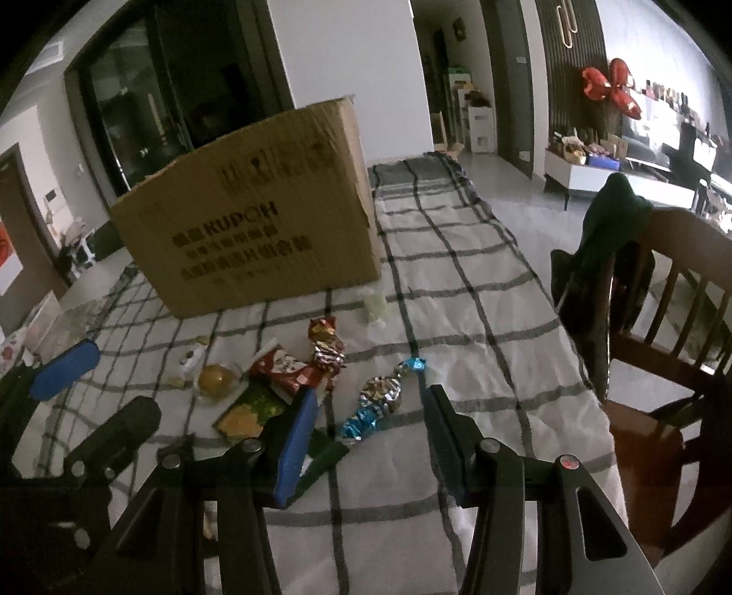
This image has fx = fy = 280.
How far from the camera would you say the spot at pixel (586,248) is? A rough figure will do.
Estimated at 26 centimeters.
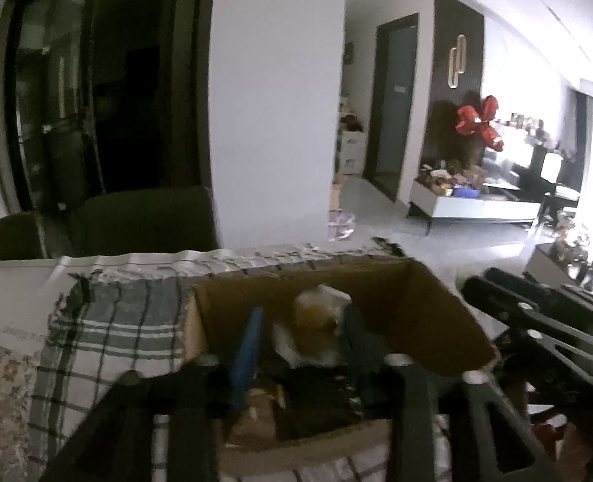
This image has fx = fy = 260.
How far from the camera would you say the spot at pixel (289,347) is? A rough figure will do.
Estimated at 12 centimeters.
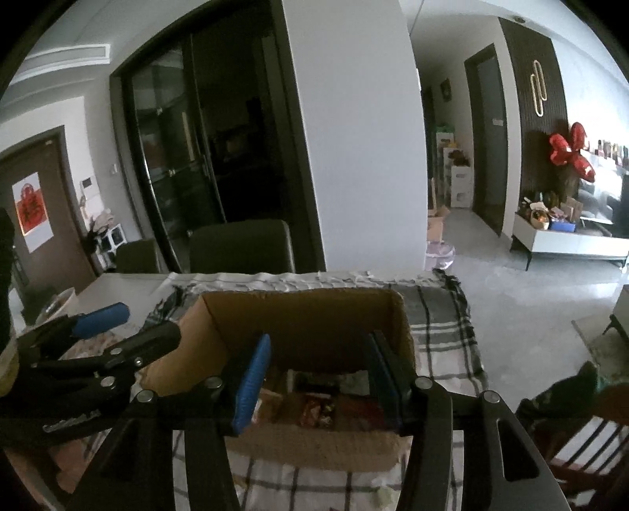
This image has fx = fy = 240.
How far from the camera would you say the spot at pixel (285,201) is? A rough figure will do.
Estimated at 151 centimeters.
